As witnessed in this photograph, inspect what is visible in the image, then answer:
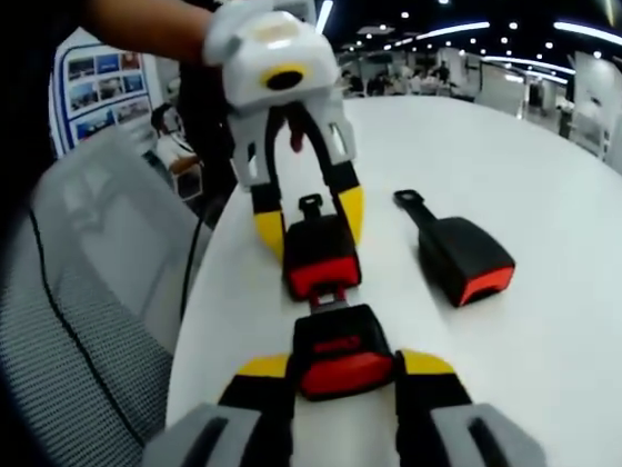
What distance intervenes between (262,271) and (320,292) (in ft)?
0.22

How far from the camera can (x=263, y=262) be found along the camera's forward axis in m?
0.21

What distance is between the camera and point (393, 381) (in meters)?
0.10

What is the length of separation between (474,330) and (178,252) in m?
0.28

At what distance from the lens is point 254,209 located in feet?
0.58

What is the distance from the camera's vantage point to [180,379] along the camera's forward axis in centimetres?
12.5

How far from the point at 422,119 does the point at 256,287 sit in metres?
0.68

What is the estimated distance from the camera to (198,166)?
1.47 meters

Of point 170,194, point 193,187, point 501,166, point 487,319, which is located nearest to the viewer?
point 487,319

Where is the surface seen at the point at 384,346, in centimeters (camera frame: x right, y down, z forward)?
(3.5, 5.5, 10.1)

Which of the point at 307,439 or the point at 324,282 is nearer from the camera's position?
the point at 307,439

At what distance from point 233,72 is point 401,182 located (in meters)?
0.24

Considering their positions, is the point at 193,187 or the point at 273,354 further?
the point at 193,187

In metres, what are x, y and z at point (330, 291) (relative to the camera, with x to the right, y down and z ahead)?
(0.013, 0.039, 0.152)

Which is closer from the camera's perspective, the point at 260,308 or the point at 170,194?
the point at 260,308

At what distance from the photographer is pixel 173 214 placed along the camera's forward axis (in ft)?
0.79

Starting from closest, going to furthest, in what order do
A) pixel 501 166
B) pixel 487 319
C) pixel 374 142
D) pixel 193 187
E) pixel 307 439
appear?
pixel 307 439
pixel 487 319
pixel 501 166
pixel 374 142
pixel 193 187

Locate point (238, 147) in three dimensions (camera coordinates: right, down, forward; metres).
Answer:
(-0.058, -0.068, 0.169)

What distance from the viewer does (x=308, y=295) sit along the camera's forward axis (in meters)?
0.15

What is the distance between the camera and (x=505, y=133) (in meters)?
0.45

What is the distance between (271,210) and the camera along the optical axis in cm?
17.7

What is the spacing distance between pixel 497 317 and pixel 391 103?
1074 millimetres

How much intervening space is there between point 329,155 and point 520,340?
7.64 inches
